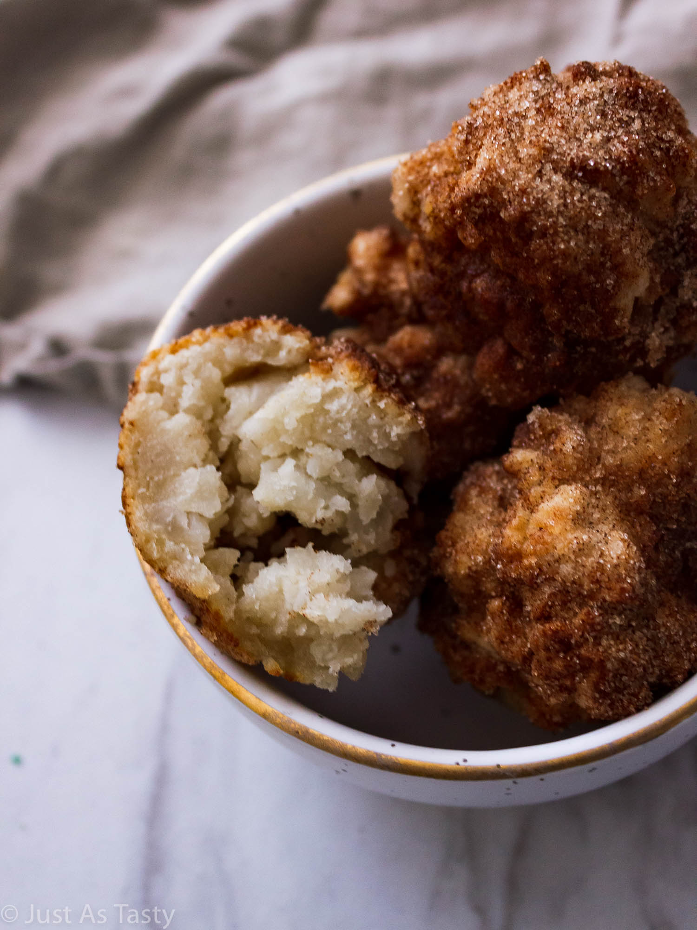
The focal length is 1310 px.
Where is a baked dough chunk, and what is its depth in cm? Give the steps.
Position in the image: (274, 491)
Opposite edges: (207, 329), (352, 675)
Size in the image = √((352 − 207)² + (675 − 329)²) = 375 px
Actual size ≈ 5.2 cm
Distance = focal length × actual size / size in the image = 1310 × 5.2 / 375 = 18.2 cm
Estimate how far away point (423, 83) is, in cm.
26.2
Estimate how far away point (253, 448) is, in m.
0.184
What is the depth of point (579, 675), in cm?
17.3
